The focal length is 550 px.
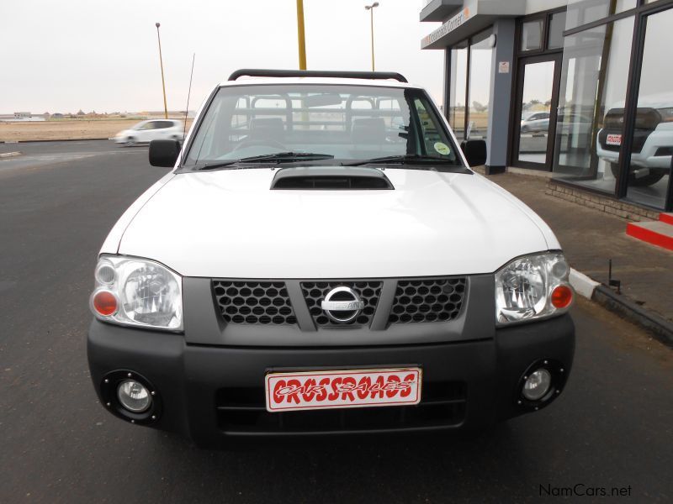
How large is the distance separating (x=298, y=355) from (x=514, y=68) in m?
13.0

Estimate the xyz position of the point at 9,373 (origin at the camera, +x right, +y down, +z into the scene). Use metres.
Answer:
(-1.96, 0.73, 3.32)

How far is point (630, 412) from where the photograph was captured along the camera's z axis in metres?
2.85

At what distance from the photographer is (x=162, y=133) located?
95.4ft

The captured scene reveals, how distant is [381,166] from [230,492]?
1709mm

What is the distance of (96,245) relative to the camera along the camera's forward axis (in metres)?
6.68

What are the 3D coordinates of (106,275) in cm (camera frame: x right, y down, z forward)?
(-84, 9, 202)

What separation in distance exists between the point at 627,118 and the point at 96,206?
852 cm

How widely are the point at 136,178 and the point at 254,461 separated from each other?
42.0 feet

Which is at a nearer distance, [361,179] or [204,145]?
[361,179]

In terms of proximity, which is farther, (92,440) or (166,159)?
(166,159)

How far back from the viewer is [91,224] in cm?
799

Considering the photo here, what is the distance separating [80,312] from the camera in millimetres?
4402

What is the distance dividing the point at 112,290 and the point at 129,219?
0.33m

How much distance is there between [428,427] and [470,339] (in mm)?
354

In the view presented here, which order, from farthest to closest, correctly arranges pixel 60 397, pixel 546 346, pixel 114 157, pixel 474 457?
pixel 114 157, pixel 60 397, pixel 474 457, pixel 546 346

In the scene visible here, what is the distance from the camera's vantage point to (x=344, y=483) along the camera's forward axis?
2281 millimetres

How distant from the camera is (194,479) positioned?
7.61 feet

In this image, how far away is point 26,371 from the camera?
11.0ft

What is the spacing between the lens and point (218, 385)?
6.05 ft

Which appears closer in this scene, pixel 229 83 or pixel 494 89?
pixel 229 83

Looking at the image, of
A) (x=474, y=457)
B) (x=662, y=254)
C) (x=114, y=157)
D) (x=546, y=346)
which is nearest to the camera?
(x=546, y=346)

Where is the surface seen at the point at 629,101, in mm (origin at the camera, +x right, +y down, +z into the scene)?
(4007, -2064, 7578)
